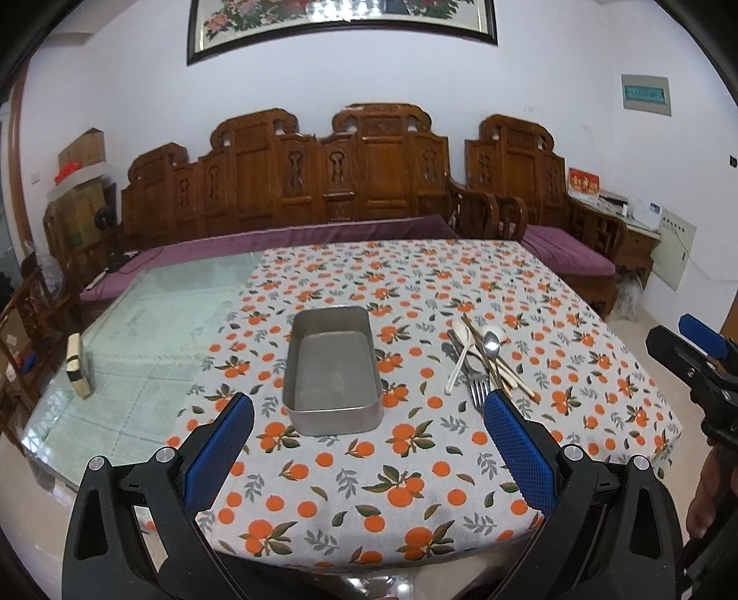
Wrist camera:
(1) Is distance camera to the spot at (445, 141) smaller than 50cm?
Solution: no
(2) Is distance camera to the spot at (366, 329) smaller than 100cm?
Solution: yes
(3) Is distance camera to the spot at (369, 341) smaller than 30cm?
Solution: no
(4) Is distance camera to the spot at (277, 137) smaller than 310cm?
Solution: yes
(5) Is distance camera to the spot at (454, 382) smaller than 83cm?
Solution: yes
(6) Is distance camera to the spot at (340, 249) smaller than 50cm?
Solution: no
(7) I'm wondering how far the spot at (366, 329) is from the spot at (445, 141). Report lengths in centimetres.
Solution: about 131.1cm
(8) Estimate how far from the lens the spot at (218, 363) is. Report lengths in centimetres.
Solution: about 43.9cm
